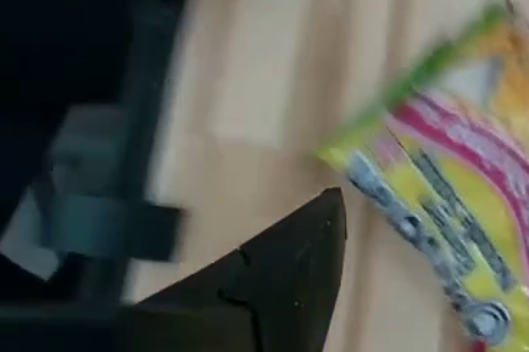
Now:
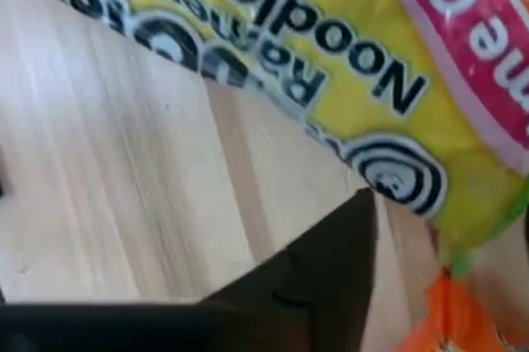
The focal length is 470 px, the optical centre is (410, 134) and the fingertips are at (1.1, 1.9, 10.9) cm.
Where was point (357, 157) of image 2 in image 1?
[475, 307]
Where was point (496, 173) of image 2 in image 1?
out of view
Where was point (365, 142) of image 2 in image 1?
[484, 302]
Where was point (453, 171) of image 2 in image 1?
[517, 325]
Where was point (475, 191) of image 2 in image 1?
[522, 340]
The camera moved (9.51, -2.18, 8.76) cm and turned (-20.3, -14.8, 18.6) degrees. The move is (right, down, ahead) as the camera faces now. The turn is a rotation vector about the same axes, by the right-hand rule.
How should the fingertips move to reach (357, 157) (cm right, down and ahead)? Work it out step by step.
Same point in image 1: (475, 307)
Lens distortion: small
Corrected for the turn = (475, 307) rotated by (20.3, 14.8, -18.6) degrees = (626, 92)
Shift in x = 626 - 357 = 269 px
Pixels from centre = 626 - 410 = 216 px
Depth = (focal length * move right - pixels from centre * move ahead) / shift = (470 * 9.51 - 216 * 8.76) / 269 = (4469.7 - 1892.16) / 269 = 2577.54 / 269 = 9.6 cm
Right of the camera = (x - centre x) * depth / focal length = (357 - 410) * 9.6 / 470 = -1.1 cm
Down from the camera = (y - centre y) * depth / focal length = (157 - 134) * 9.6 / 470 = 0.5 cm
Offset = (right, down, depth) - fingertips = (-1.1, 0.5, 9.6) - (1.1, 1.9, 10.9) = (-2.2, -1.4, -1.3) cm
Between the fingers? maybe
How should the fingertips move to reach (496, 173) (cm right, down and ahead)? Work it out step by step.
Same point in image 1: out of view, so can't triangulate
Estimated depth: about 9.0 cm
Right of the camera = (x - centre x) * depth / focal length = (496 - 410) * 9.0 / 470 = 1.6 cm
Down from the camera = (y - centre y) * depth / focal length = (173 - 134) * 9.0 / 470 = 0.7 cm
Offset = (right, down, depth) - fingertips = (1.6, 0.7, 9.0) - (1.1, 1.9, 10.9) = (0.5, -1.2, -1.9) cm
Between the fingers? maybe
